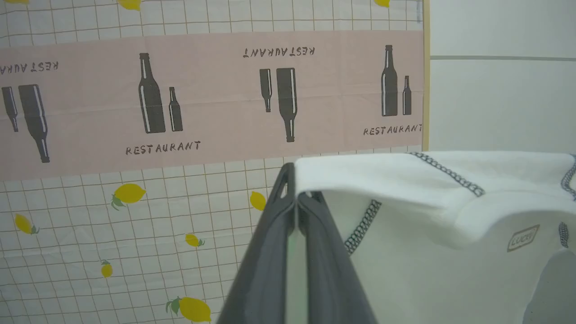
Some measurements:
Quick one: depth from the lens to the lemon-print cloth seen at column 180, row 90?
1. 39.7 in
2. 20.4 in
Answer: 2.
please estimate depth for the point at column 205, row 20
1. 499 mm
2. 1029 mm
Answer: 1.
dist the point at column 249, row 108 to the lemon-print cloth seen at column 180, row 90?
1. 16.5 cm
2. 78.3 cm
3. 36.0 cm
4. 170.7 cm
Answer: 1.
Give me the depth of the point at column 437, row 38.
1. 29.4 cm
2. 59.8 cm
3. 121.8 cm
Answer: 2.
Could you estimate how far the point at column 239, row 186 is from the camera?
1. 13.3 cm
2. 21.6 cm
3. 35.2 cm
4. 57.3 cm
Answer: 4.
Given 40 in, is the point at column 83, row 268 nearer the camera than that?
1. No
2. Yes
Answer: 2.
